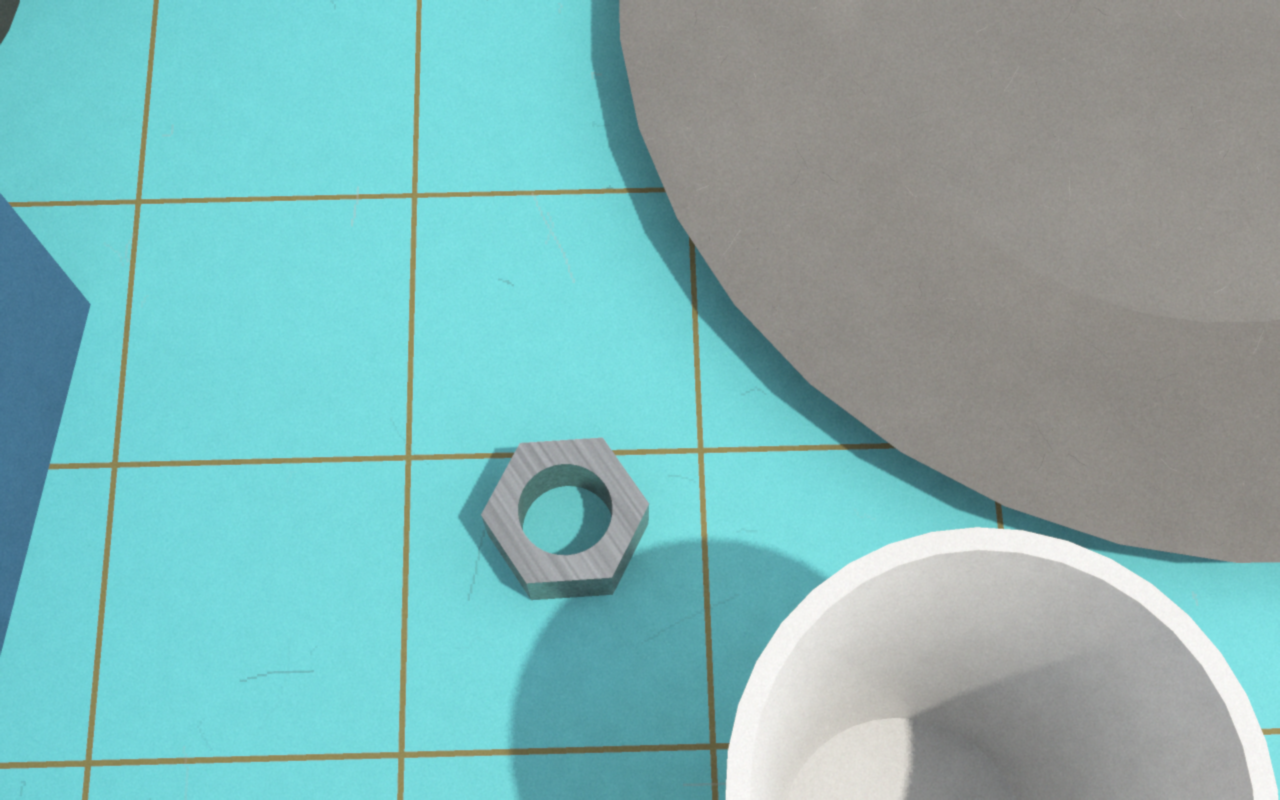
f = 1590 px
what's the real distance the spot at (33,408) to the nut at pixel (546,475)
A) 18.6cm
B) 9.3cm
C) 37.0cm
B
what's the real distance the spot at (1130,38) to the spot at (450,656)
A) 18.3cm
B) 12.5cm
A
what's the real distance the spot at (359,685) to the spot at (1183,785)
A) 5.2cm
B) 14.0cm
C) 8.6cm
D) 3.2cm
B
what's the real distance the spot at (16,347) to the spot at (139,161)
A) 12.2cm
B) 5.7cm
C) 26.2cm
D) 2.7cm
B
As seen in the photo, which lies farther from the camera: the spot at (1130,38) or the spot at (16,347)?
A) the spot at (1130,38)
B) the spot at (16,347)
A
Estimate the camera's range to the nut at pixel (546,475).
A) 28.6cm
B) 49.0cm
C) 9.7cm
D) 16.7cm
A
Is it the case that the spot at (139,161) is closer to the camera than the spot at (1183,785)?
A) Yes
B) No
B
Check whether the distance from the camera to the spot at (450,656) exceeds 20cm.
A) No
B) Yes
B
